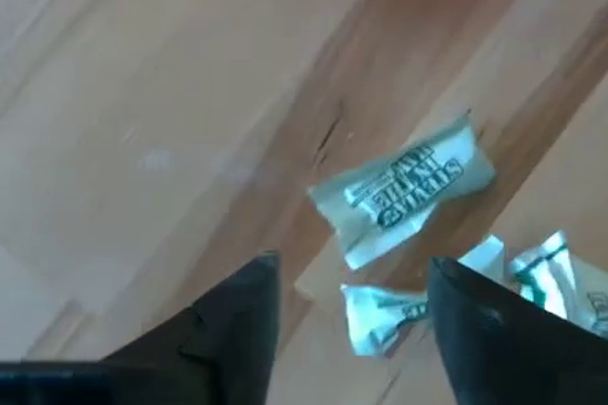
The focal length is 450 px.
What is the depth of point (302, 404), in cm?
15.3
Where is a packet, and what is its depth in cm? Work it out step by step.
Location: (376, 202)
Endpoints: (334, 228), (482, 154)
Apparent span = sqrt((482 - 334)^2 + (228 - 154)^2) = 165 px
Physical span ≈ 5.9 cm
Depth = focal length * physical span / apparent span = 450 * 5.9 / 165 = 16.1 cm
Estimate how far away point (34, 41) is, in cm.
14.2
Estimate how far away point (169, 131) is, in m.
0.147
